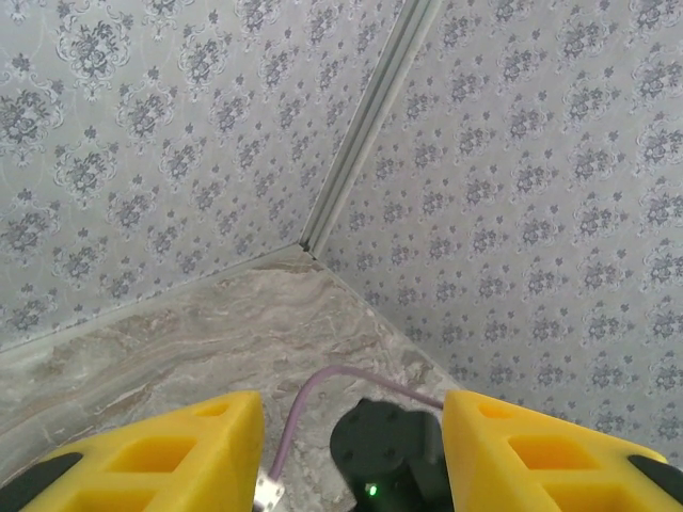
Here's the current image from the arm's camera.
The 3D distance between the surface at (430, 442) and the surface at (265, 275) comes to 573 millimeters.
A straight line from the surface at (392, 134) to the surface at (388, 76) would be 103 millimeters long.
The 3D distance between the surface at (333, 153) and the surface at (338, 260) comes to 248 millimeters.
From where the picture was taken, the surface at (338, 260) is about 941 millimeters away.
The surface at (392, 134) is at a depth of 783 millimeters.
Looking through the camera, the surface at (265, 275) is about 782 millimeters away.
